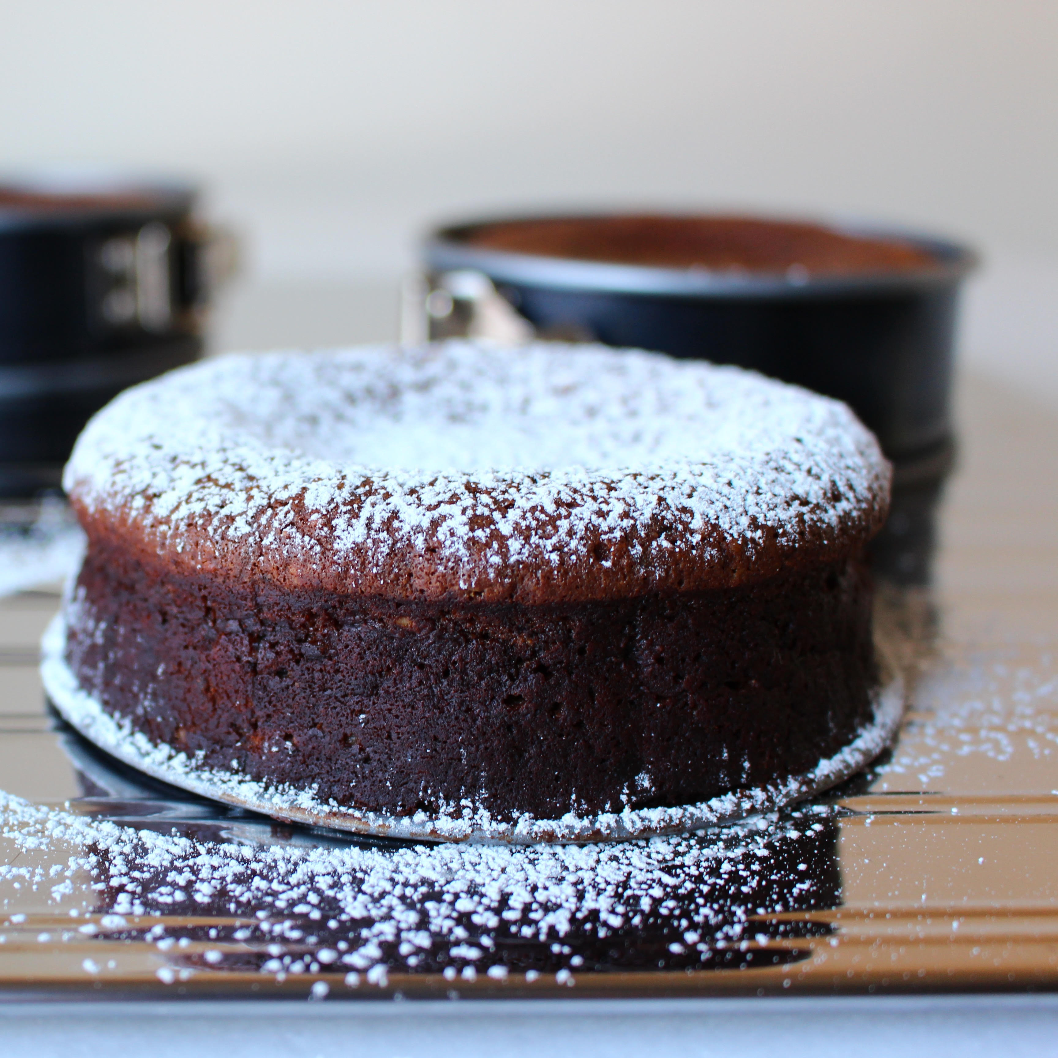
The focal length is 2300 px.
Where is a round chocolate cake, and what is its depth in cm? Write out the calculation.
Position in the image: (478, 584)
Edge pixels: (77, 578), (865, 597)
Size in pixels = √((865 - 77)² + (597 - 578)²) = 788 px
True size ≈ 11.6 cm
Depth = focal length × true size / size in pixels = 2300 × 11.6 / 788 = 33.9 cm
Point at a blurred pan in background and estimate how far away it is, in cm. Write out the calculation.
Position in the image: (733, 317)
Edge pixels: (433, 232), (947, 379)
Size in pixels = √((947 - 433)² + (379 - 232)²) = 535 px
True size ≈ 11.9 cm
Depth = focal length × true size / size in pixels = 2300 × 11.9 / 535 = 51.2 cm
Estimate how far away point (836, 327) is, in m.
0.50
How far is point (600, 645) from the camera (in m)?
0.33
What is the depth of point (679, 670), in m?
0.33
